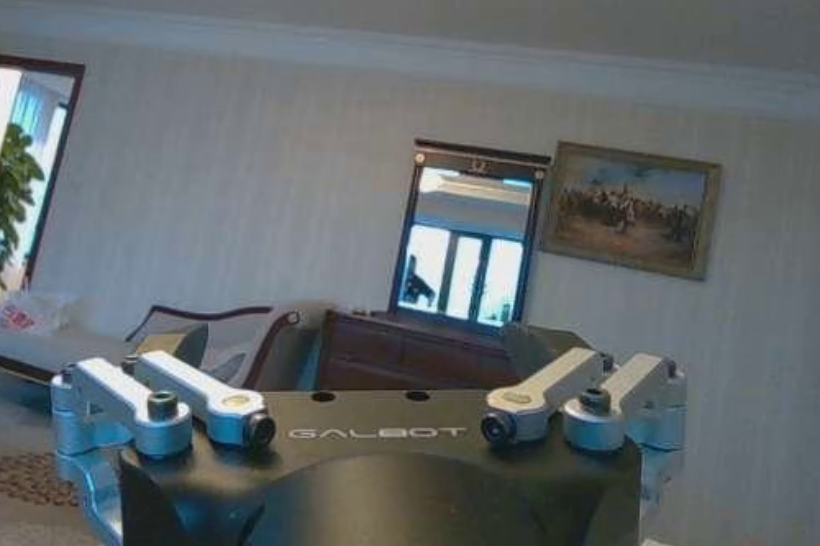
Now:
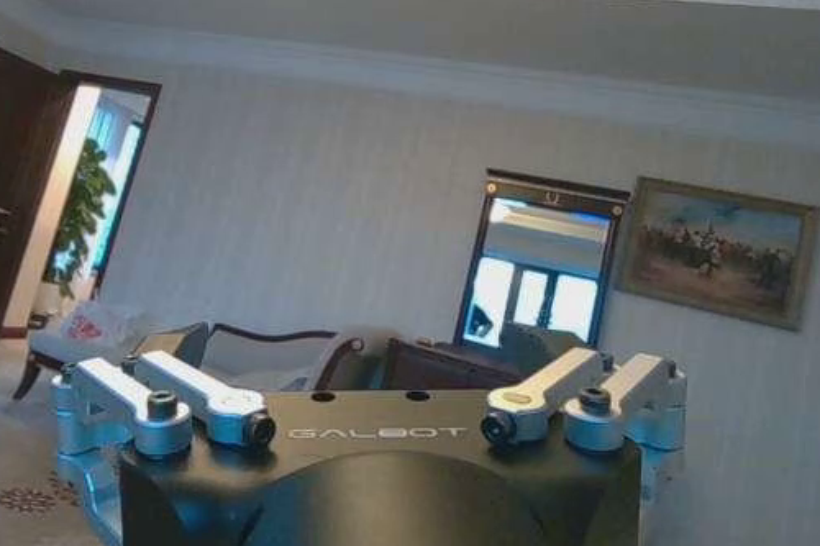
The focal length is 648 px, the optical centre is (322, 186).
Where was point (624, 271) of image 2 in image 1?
[546, 232]
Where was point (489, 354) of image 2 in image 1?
[425, 320]
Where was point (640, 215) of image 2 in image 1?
[560, 179]
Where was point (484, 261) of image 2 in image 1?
[416, 228]
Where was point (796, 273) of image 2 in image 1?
[701, 226]
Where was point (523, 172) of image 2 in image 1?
[450, 142]
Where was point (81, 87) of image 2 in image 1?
[0, 70]
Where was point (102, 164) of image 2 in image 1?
[28, 149]
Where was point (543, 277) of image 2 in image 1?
[477, 243]
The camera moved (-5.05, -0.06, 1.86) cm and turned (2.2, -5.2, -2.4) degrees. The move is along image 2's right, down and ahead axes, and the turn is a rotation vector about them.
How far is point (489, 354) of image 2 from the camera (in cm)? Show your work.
Same point in image 1: (425, 320)
Lens distortion: small
With the camera's turn undone = (425, 320) rotated by (-2.2, 5.2, 2.4) degrees = (481, 355)
Disparity in x = 481 - 489 = -8 px, too small to triangulate
Depth ≈ 337.2 cm
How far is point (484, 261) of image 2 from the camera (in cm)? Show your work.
Same point in image 1: (416, 228)
Lens distortion: small
With the camera's turn undone = (416, 228) rotated by (-2.2, 5.2, 2.4) degrees = (475, 259)
Disparity in x = 475 - 484 = -9 px, too small to triangulate
Depth ≈ 348.5 cm
